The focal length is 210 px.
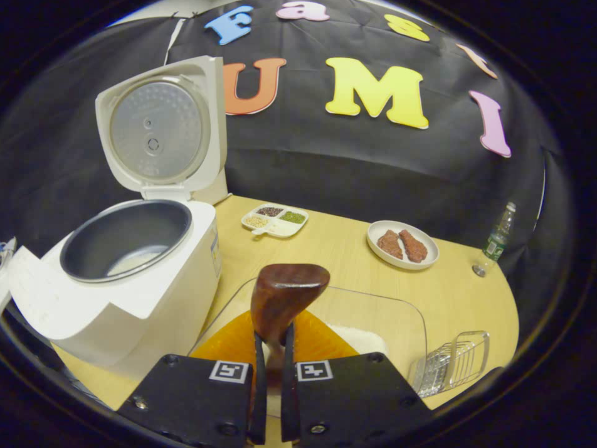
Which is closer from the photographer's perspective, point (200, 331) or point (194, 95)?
point (194, 95)

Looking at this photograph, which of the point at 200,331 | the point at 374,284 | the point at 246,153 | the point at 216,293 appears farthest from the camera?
the point at 246,153

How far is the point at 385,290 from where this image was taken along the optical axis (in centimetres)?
35.2

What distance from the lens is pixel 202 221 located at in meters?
0.236

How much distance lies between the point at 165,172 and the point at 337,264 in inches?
15.43

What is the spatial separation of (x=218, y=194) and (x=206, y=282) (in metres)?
0.488

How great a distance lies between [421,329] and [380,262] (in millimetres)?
214

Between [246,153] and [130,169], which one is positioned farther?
[246,153]

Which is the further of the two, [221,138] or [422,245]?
[422,245]

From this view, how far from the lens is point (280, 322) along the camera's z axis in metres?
0.089

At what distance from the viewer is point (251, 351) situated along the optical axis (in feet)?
0.259

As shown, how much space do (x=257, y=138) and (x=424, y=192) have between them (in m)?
0.643

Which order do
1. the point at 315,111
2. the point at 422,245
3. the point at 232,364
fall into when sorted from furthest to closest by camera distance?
the point at 315,111
the point at 422,245
the point at 232,364

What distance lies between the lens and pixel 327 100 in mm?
562

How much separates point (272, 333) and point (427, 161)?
2.372 feet

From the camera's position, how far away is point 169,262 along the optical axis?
155 millimetres

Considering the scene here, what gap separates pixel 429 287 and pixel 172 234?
0.530 meters

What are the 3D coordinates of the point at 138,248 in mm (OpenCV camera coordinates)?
(-291, 50, 282)

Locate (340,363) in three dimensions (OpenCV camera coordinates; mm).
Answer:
(20, 65, 64)

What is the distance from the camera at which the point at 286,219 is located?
57.9 centimetres

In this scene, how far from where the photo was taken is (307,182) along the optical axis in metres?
0.712

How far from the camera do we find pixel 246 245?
45.7 centimetres

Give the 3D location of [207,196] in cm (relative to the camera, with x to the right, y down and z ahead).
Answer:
(-28.8, -10.1, 58.9)
